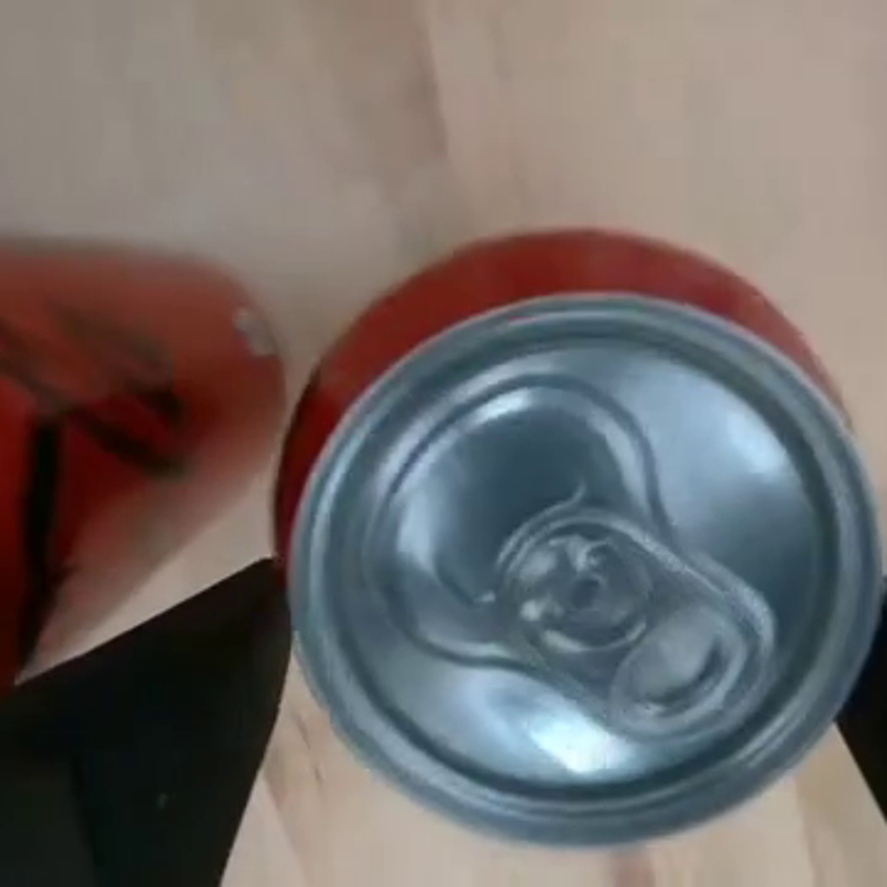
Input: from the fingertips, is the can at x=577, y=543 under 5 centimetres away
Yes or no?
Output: Yes.
